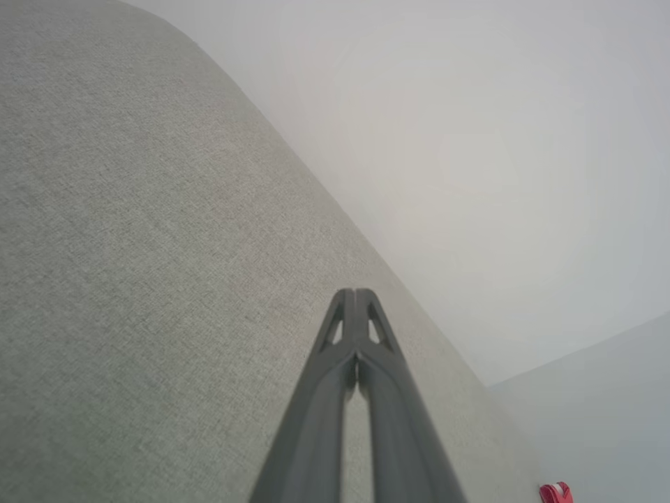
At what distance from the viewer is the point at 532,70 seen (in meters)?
0.52

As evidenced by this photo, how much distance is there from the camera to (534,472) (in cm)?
51.9

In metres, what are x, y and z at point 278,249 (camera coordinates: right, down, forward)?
(-0.050, -0.002, 0.309)

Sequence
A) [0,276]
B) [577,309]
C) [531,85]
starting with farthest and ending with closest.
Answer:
[577,309] → [531,85] → [0,276]

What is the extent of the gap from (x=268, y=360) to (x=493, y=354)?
746 mm

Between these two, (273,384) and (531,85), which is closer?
(273,384)

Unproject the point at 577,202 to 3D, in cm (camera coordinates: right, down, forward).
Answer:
(45.9, -9.1, 61.1)

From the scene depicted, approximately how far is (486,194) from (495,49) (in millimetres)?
250

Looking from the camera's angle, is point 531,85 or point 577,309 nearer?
point 531,85

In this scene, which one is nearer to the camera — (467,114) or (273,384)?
(273,384)

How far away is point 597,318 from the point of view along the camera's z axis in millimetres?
714

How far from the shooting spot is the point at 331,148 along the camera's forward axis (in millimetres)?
674

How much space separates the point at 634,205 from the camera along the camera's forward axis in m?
0.58

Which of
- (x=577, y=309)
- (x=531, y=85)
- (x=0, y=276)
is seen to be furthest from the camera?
(x=577, y=309)

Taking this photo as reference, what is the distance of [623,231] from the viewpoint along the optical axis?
24.14 inches

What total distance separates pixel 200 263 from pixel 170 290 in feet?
0.10

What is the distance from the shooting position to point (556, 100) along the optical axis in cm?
53.3

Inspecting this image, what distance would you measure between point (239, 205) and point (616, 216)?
686mm

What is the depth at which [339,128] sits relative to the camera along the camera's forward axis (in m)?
0.65

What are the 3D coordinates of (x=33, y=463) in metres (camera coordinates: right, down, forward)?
(-0.117, 0.082, 0.136)

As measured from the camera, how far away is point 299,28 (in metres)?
0.59

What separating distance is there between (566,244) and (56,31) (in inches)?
31.50

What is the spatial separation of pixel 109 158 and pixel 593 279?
2.707ft
